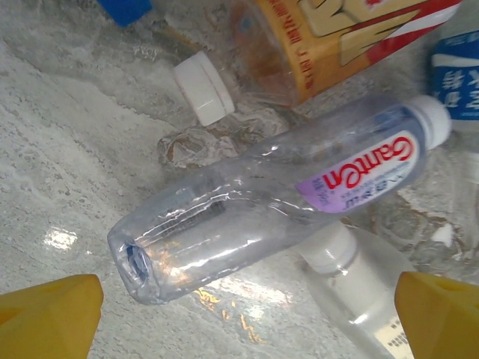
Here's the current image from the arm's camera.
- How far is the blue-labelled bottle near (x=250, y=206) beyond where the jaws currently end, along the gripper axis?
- 1.8 inches
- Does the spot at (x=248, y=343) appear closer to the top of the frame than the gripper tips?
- no
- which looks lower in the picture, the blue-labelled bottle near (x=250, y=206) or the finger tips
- the finger tips
